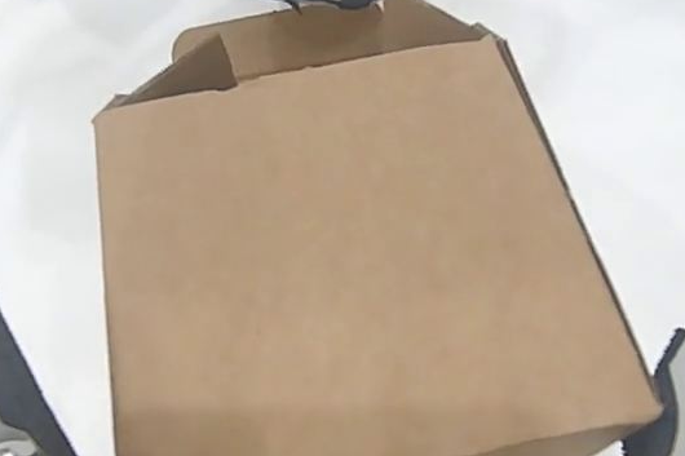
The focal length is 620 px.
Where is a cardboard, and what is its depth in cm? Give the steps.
Position in the image: (365, 313)
Edge pixels: (107, 321), (576, 212)
Span in the image = √((576 − 107)² + (321 − 212)²) = 481 px
Real span ≈ 7.9 cm
Depth = focal length × real span / span in the image = 620 × 7.9 / 481 = 10.2 cm
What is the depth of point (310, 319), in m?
0.10
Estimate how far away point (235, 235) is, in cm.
10.6
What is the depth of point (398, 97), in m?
0.12
